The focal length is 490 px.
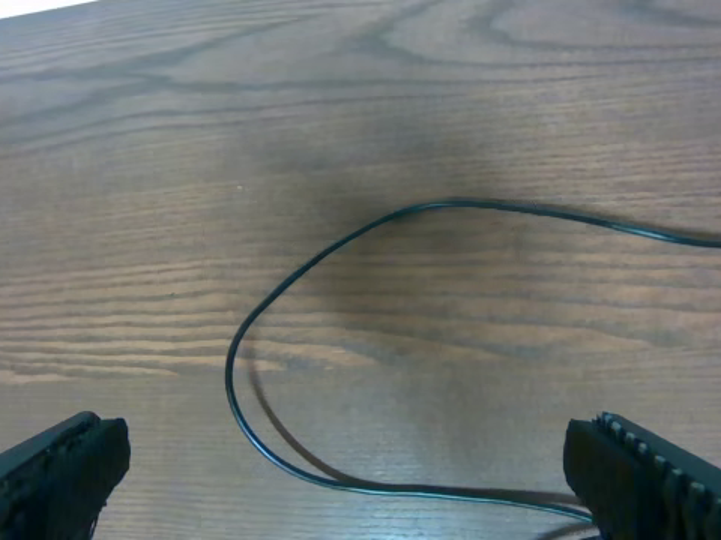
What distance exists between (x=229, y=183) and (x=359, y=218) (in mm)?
105

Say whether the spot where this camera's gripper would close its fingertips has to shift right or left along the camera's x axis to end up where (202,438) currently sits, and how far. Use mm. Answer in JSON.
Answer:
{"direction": "left", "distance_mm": 98}

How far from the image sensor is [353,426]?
0.295 meters

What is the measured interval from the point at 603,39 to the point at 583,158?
100 millimetres

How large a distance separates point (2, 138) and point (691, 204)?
535 mm

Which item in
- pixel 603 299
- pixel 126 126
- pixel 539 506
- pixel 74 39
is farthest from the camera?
pixel 74 39

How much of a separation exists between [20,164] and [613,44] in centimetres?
47.7

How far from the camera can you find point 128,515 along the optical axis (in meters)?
0.298

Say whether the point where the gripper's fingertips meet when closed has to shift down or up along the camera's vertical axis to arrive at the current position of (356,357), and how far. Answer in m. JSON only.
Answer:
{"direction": "down", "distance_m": 0.022}

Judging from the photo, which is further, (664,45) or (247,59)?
(247,59)

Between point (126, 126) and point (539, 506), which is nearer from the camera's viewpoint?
point (539, 506)

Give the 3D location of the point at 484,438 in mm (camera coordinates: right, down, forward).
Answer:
(71, 98, 283)

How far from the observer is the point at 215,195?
362mm

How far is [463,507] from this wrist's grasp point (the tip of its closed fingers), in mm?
213

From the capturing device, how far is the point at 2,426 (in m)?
0.330

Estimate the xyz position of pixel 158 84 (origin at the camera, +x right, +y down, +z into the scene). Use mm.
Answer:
(-171, -156, 406)

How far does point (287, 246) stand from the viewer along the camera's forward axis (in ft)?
1.114

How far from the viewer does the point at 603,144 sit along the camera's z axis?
328 millimetres

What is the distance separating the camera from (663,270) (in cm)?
29.7

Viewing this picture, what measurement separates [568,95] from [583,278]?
0.135 metres

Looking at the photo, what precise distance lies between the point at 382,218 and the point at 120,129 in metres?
0.235

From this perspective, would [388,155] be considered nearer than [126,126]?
Yes

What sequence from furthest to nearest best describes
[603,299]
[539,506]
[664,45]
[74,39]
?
[74,39]
[664,45]
[603,299]
[539,506]

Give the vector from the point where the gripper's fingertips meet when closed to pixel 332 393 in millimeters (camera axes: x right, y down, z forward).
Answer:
(-14, 43, 208)

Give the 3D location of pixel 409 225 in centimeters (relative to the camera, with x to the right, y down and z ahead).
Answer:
(3.3, -3.0, 33.1)

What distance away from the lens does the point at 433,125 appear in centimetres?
35.3

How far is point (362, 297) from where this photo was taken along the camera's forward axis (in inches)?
12.59
